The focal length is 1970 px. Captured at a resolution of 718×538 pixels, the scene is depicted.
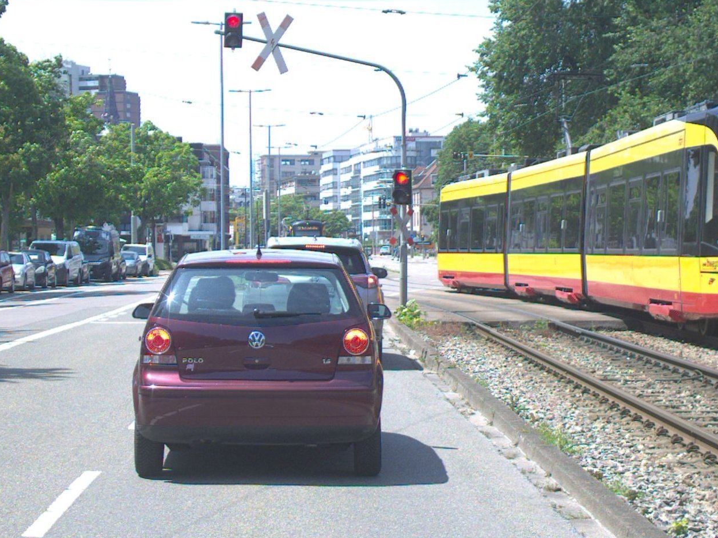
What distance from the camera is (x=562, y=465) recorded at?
13340 millimetres

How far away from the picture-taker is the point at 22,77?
6256cm

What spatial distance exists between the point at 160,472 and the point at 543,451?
10.4 ft

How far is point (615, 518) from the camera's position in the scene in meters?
10.9

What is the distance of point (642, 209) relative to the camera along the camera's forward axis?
115ft

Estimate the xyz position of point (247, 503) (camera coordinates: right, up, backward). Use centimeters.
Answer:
(-65, -136, -1154)

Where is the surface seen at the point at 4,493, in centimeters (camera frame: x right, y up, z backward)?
(-213, -134, -1183)

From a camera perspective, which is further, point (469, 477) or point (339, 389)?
point (469, 477)

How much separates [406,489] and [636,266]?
77.5 feet

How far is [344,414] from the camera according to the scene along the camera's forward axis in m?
12.2

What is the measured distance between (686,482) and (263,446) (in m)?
2.85

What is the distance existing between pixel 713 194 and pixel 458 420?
479 inches

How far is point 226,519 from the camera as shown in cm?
1096

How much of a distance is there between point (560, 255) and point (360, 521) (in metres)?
34.6

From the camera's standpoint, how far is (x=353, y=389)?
12160mm

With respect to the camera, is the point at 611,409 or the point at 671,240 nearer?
the point at 611,409

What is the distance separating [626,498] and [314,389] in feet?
6.61

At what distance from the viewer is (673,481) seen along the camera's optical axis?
13063mm

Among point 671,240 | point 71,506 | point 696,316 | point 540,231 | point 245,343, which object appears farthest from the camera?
point 540,231

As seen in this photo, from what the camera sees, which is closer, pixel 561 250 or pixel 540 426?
pixel 540 426

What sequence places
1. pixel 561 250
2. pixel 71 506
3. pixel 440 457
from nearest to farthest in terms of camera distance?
pixel 71 506
pixel 440 457
pixel 561 250

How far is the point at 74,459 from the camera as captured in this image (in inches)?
544

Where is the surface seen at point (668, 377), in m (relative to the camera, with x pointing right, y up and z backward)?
(3.54, -1.23, -22.68)
